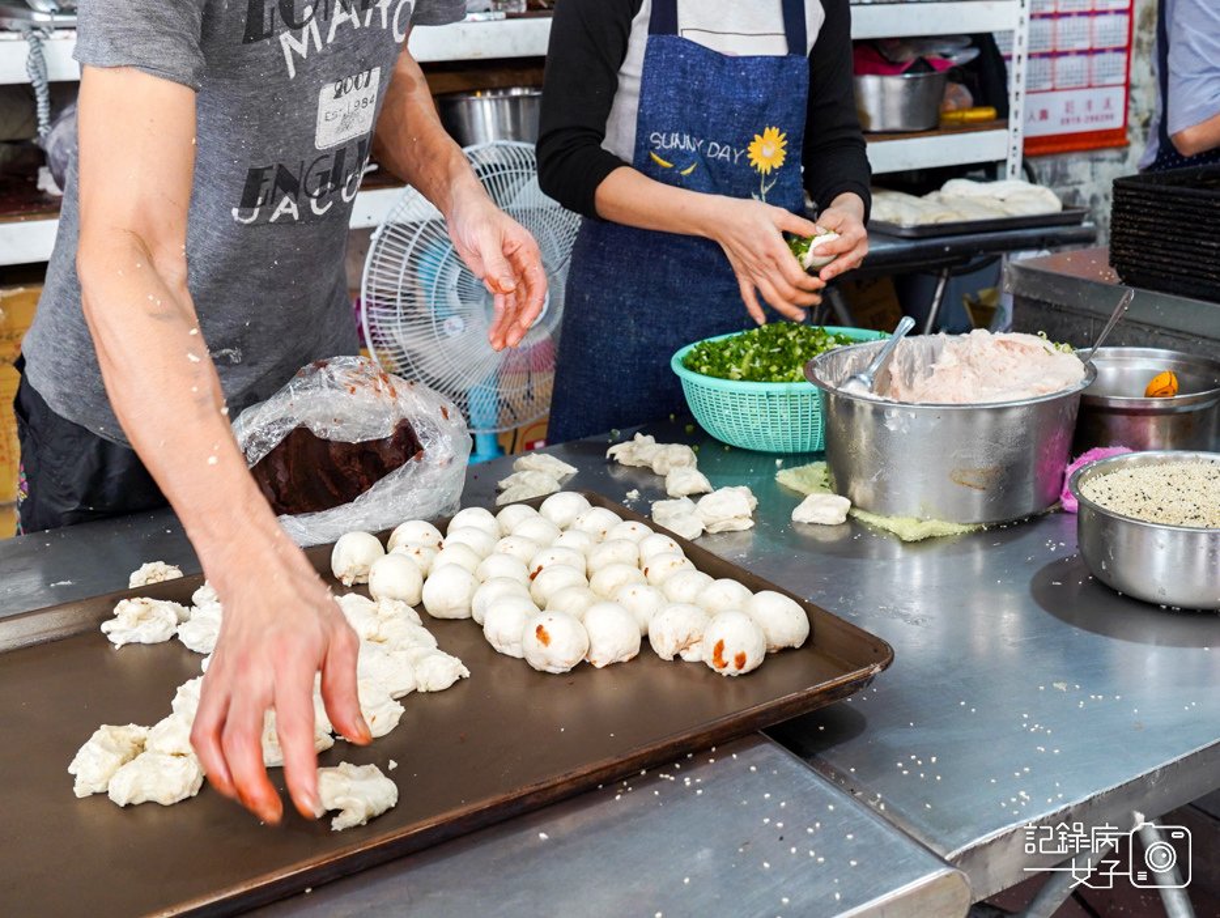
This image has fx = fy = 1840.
Seen from the camera, the green plastic colander basket at pixel 759,404 lies at a depth of 2.1 meters.
The depth at the flat dough scrap at pixel 156,780 is 1.4 meters.
